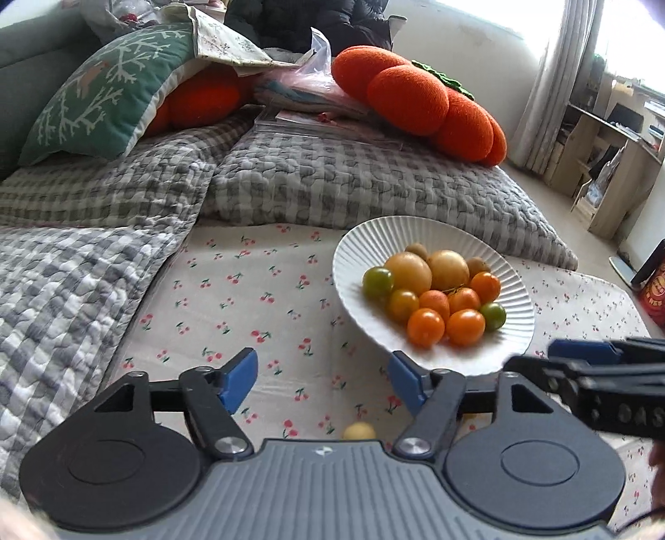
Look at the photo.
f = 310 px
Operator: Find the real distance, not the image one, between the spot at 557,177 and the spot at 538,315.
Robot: Just about 219.1 cm.
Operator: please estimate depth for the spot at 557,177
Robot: Its depth is about 170.6 cm.
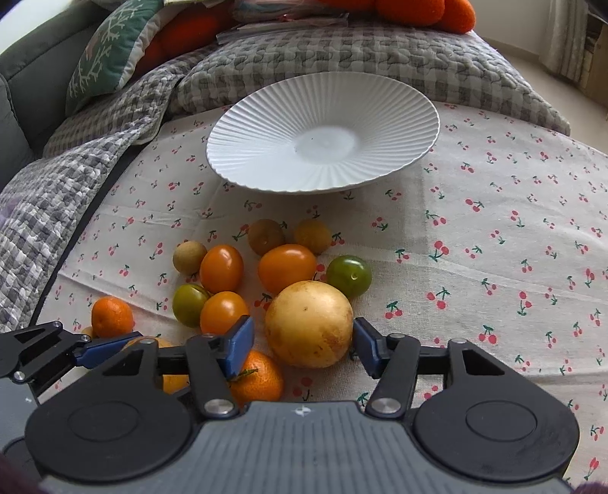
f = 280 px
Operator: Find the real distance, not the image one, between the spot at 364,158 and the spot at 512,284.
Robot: Just about 15.5 cm.
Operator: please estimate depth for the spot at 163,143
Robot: Its depth is about 34.8 cm.
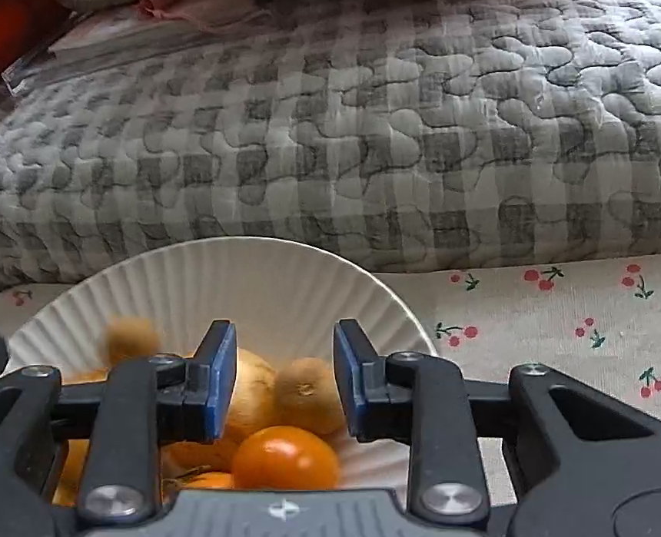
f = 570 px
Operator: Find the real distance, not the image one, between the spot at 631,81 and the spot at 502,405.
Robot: Just about 20.2 cm.
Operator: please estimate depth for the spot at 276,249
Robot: Its depth is about 24.1 cm.
